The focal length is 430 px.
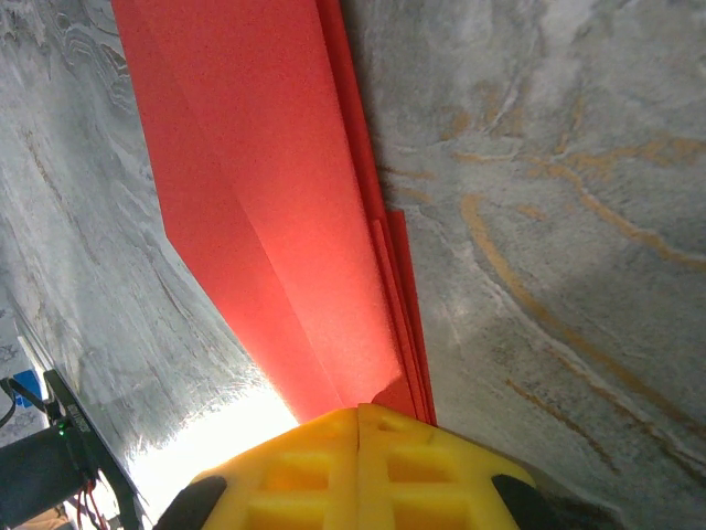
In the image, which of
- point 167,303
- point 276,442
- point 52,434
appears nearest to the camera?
point 276,442

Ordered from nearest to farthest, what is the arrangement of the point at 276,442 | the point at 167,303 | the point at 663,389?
1. the point at 663,389
2. the point at 276,442
3. the point at 167,303

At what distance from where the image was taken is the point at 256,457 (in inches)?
2.74

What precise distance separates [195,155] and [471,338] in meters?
0.08

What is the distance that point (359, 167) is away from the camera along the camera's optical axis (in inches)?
2.90

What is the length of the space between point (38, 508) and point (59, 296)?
170 millimetres

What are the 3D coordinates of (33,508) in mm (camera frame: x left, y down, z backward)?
(249, 188, -331)

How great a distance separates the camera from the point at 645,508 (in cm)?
5.8

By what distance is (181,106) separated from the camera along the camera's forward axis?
0.362ft

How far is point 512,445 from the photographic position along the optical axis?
0.230 ft

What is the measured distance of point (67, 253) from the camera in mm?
262

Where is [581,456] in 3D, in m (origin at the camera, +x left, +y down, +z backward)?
(-0.033, 0.028, -0.062)

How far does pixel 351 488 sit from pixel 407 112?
0.188ft

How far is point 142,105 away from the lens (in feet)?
0.42

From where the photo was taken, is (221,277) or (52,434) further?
(52,434)

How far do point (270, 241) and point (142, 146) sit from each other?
0.257ft

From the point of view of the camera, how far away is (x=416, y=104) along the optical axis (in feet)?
0.22

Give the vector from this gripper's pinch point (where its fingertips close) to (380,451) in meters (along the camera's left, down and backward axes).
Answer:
(-0.003, -0.005, 0.022)

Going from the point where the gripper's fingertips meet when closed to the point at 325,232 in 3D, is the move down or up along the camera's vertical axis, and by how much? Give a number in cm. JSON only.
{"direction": "up", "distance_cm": 4.2}

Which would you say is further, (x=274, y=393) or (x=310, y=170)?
(x=274, y=393)

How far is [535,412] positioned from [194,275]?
10.9cm

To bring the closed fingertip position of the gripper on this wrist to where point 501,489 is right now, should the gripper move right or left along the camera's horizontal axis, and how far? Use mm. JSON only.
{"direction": "right", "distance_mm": 19}

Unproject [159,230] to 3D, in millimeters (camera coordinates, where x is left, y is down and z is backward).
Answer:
(69, -12, -152)

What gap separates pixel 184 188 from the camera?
4.82 inches

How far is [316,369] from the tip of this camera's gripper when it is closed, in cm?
1.6
